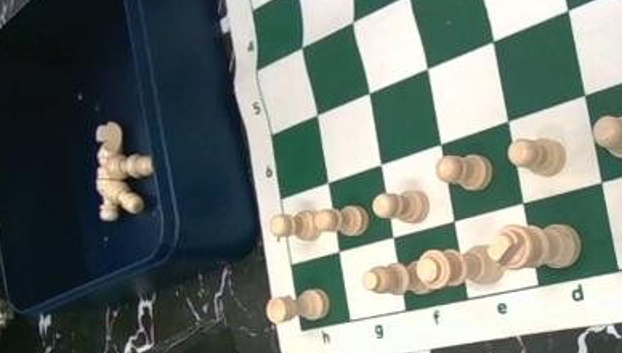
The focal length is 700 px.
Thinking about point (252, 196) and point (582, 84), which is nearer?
point (582, 84)

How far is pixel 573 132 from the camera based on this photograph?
27.9 centimetres

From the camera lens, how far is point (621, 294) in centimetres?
25.9

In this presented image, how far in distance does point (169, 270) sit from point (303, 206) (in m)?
0.089

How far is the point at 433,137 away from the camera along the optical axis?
1.079ft

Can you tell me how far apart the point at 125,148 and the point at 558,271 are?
1.059 ft

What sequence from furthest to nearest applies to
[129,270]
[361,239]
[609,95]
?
[129,270] → [361,239] → [609,95]

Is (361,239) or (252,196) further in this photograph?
(252,196)

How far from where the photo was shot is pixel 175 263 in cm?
40.0

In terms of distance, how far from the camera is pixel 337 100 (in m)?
0.374

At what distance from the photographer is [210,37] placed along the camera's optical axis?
0.439 meters

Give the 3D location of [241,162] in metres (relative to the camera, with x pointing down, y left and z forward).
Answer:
(-0.007, 0.038, 0.424)

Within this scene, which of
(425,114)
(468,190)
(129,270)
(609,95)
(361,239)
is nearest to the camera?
(609,95)

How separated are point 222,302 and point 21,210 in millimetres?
172

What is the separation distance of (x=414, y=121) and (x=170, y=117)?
0.140 metres

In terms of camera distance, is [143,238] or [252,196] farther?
[143,238]

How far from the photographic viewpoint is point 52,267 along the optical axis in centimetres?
52.1

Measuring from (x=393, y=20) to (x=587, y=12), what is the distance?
4.01 inches

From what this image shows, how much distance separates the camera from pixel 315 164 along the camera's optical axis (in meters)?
0.384

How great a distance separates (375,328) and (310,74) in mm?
139

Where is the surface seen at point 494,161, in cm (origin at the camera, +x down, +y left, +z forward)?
(-0.7, -8.2, 30.5)

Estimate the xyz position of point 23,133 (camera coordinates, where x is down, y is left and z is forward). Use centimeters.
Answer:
(-2.7, 19.6, 54.3)

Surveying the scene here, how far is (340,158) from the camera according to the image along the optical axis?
1.216 ft
